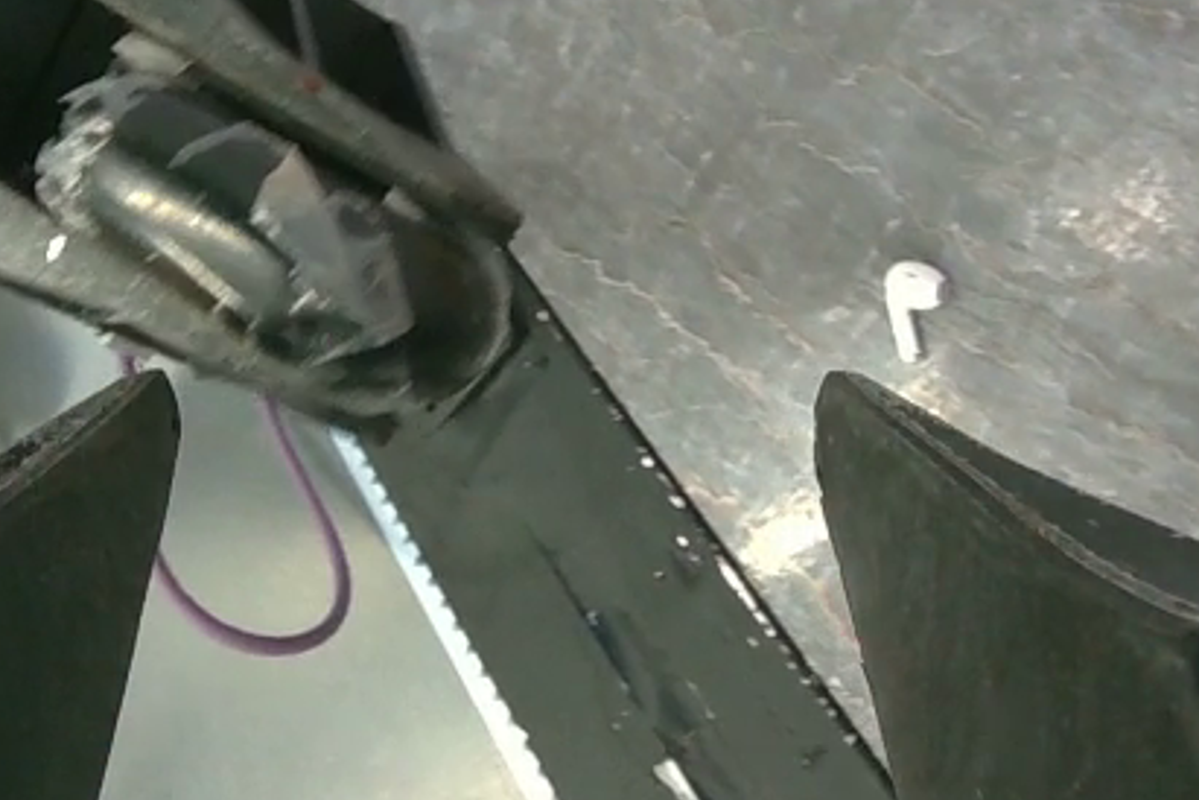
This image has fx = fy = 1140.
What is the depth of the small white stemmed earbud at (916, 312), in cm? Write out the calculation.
Real size: about 3.2 cm
Edges: (916, 261), (916, 360)
Size in pixels = 360 - 261 = 99 px
Distance from the camera = focal length * real size / size in pixels = 1140 * 3.2 / 99 = 36.8 cm
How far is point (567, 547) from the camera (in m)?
0.441
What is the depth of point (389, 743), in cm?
48.7
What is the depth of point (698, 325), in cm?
41.9
